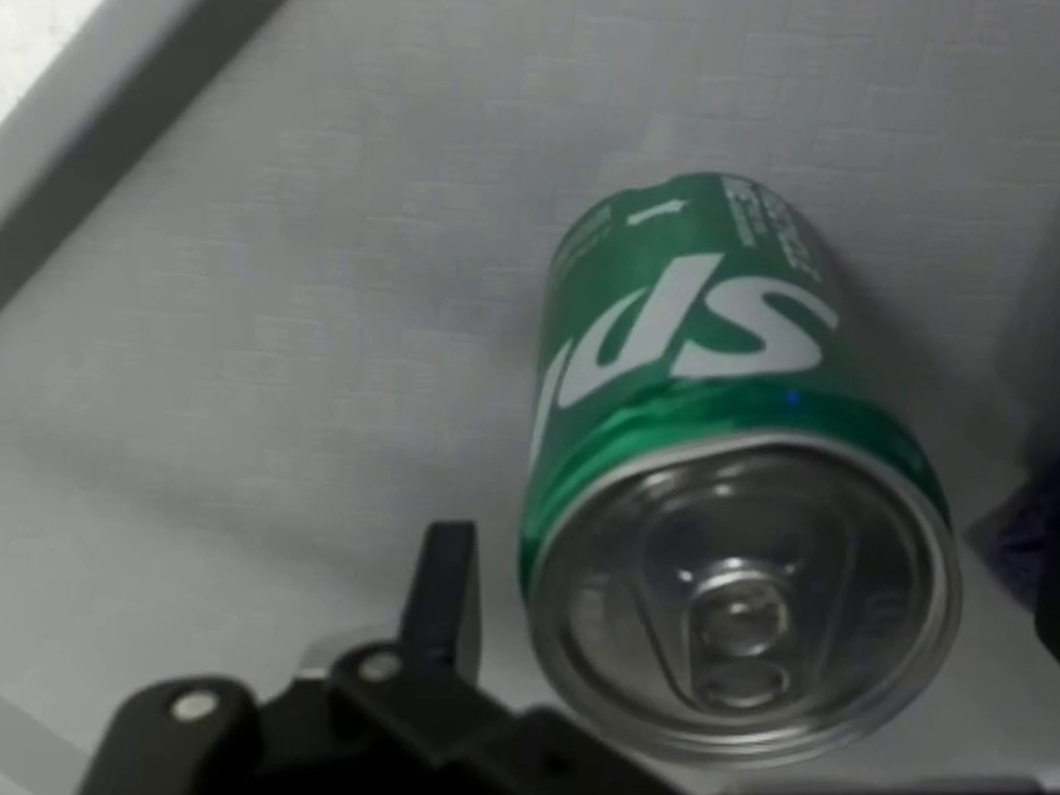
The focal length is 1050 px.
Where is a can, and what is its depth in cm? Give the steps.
Position in the image: (742, 579)
Opposite edges: (523, 512), (908, 431)
Span in pixels = sqrt((908 - 523)^2 + (512 - 431)^2) = 393 px
Physical span: about 4.9 cm
Distance from the camera = focal length * physical span / span in pixels = 1050 * 4.9 / 393 = 13.1 cm
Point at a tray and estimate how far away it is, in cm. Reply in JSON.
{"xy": [98, 468], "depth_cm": 25.0}
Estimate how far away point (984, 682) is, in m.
0.27
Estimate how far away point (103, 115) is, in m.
0.20
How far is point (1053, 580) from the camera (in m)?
0.15
